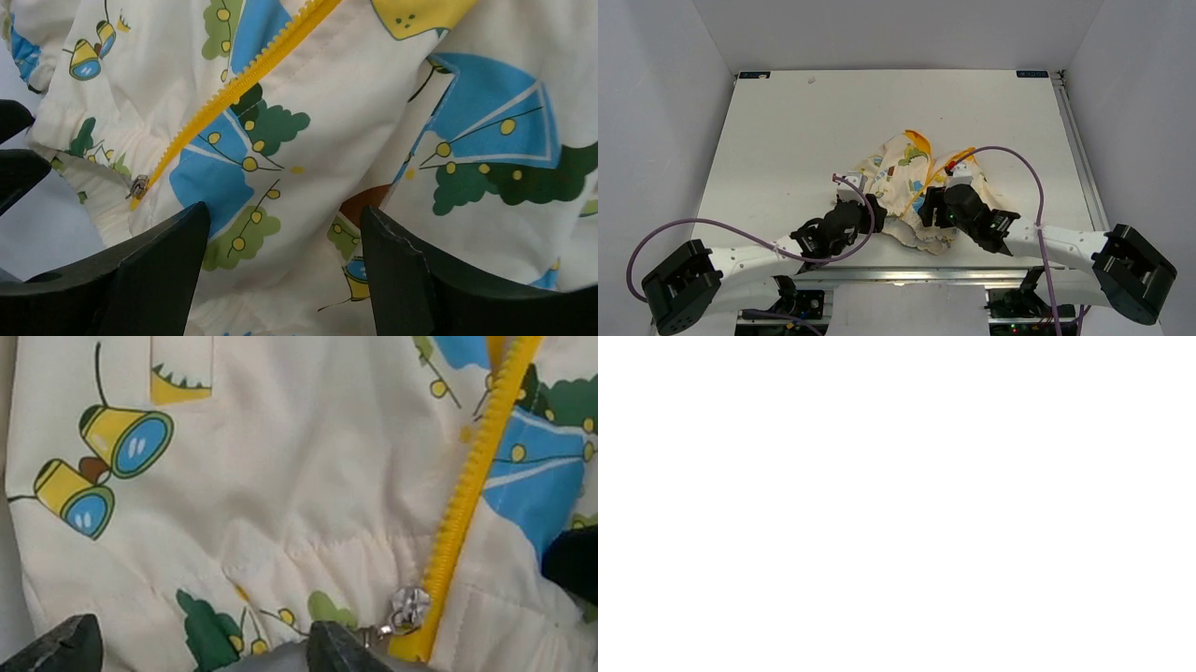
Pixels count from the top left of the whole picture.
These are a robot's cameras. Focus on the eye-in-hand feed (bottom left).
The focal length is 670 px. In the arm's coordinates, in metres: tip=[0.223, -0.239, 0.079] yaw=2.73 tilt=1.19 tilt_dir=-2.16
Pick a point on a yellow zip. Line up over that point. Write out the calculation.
Yellow zip: at (475, 476)
Going straight down, the gripper lands at: (175, 645)
Gap right in the picture ≈ 0.080 m
Gap up in the picture ≈ 0.048 m
Picture right, in the arm's axes = (cos(yaw), sin(yaw)) = (cos(2.73), sin(2.73)) = (-0.916, 0.400)
Picture up, in the arm's axes = (-sin(yaw), cos(yaw)) = (-0.400, -0.916)
Move = gap right × picture right + gap up × picture up = 0.080 × (-0.916, 0.400) + 0.048 × (-0.400, -0.916) = (-0.092, -0.012) m
New position = tip + move = (0.223, -0.239) + (-0.092, -0.012) = (0.131, -0.251) m
Length of the move = √((-0.092)² + (-0.012)²) = 0.093 m
Lined up before moving (within 0.02 m)? 0.093 ≥ 0.02, so no
